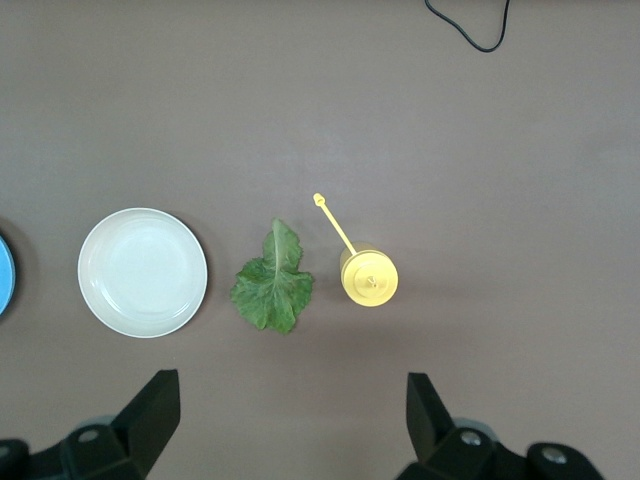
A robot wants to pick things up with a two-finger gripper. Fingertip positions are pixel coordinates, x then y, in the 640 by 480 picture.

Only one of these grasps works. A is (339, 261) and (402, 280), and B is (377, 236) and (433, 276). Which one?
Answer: A

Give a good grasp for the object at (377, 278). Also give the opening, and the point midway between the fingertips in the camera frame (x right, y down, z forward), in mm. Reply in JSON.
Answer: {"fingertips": [[339, 294], [399, 259]], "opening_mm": 82, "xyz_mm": [54, 41, 454]}

